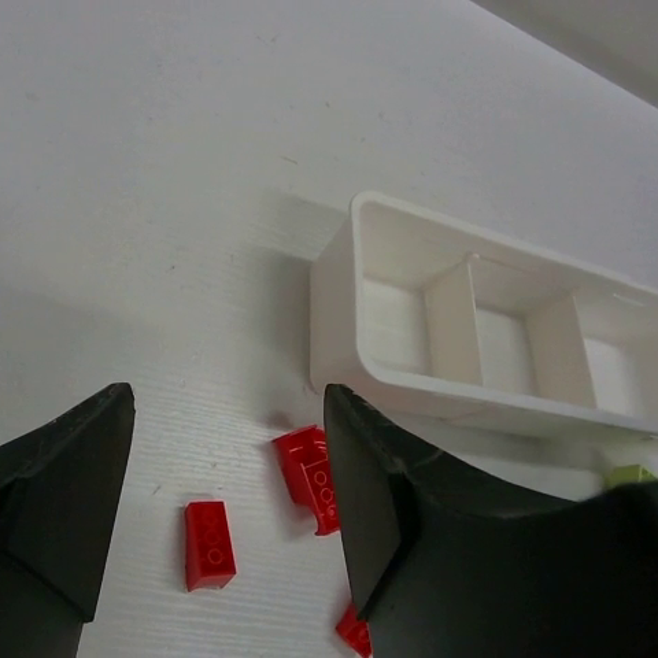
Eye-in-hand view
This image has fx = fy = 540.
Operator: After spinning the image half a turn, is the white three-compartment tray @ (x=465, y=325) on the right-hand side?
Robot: no
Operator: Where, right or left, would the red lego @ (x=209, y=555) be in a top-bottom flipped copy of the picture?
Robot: left
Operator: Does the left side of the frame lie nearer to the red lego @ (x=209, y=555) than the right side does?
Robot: yes
